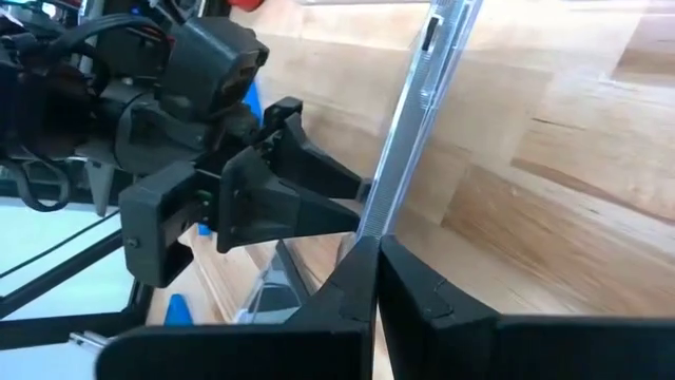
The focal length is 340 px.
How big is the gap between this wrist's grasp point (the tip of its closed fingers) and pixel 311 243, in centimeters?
17.8

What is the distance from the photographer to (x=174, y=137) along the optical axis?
0.647 ft

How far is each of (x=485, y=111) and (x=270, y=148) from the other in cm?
14.0

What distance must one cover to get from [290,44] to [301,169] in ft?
0.567

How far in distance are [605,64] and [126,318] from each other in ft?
2.383

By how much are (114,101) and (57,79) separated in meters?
0.031

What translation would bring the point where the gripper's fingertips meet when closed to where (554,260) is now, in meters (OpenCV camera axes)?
(0.081, 0.011, 0.037)

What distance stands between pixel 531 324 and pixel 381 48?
0.246 meters

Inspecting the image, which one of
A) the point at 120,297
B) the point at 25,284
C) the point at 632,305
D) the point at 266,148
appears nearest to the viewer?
the point at 632,305

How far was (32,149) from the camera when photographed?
156 millimetres

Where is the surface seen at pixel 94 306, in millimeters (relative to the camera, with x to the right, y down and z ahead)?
(-418, 193, 568)

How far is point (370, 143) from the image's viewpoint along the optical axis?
0.803ft

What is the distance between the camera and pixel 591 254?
0.448 feet

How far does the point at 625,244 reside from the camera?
0.423 ft

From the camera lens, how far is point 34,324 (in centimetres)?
51.5

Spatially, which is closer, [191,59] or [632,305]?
[632,305]

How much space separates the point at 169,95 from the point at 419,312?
0.592ft

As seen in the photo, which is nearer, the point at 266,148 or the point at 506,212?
the point at 506,212

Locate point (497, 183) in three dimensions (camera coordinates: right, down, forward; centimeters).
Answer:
(7.8, -0.4, 17.1)

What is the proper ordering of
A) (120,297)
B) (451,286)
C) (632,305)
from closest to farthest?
(451,286)
(632,305)
(120,297)

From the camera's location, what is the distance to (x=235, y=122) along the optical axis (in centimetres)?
21.0

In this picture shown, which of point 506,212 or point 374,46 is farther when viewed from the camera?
point 374,46

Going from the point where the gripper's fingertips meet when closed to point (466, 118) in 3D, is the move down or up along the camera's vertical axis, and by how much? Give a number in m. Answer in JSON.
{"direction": "up", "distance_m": 0.059}

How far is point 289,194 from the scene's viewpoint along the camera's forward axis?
193 millimetres

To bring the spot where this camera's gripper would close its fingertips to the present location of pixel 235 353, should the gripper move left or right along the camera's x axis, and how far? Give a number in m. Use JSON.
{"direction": "left", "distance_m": 0.022}

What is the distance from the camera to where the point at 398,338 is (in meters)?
0.077

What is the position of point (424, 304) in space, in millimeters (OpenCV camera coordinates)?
(15, 21, 63)
